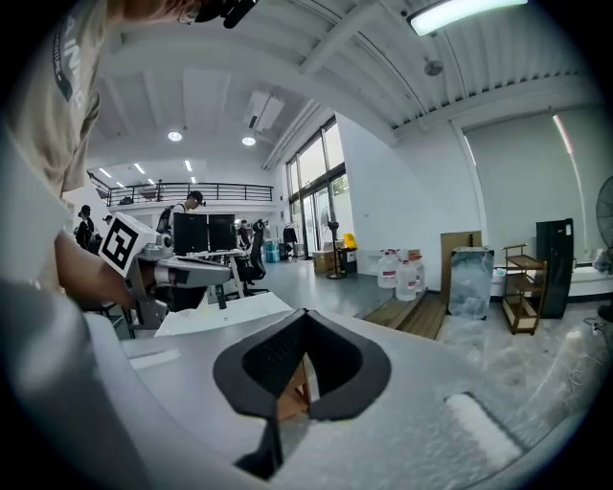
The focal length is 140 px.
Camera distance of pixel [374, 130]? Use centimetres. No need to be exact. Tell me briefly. About 176 cm.
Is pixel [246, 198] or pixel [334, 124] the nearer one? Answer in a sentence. That would be pixel [334, 124].
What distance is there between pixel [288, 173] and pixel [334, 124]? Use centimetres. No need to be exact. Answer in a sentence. I get 299 cm.
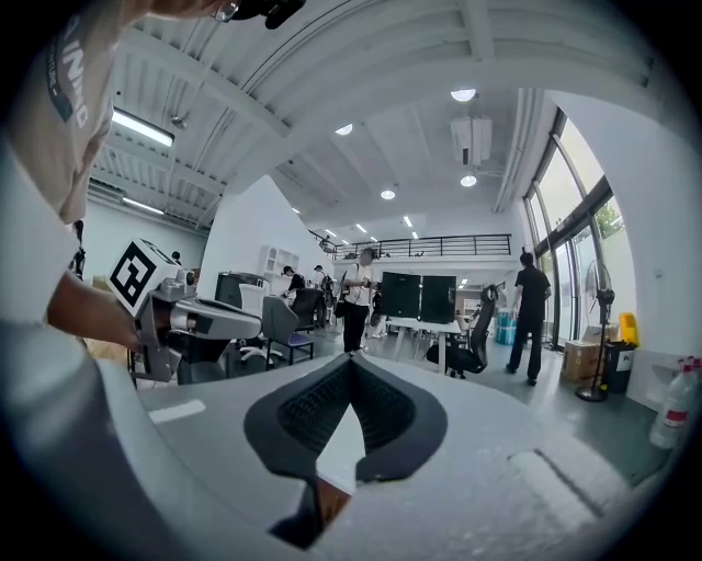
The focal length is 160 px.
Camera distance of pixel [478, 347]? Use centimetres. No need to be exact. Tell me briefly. About 114 cm.
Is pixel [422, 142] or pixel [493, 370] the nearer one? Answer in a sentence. That would be pixel [493, 370].
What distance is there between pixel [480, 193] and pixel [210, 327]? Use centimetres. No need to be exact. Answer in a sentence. I get 765 cm.
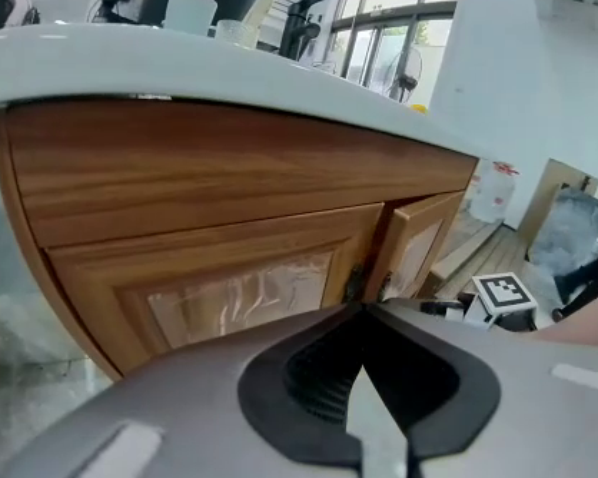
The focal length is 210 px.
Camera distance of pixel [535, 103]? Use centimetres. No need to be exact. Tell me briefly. About 106 cm.
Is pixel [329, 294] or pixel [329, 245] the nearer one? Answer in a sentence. That would be pixel [329, 245].
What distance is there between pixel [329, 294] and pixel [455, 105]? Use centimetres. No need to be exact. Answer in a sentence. I get 299 cm.
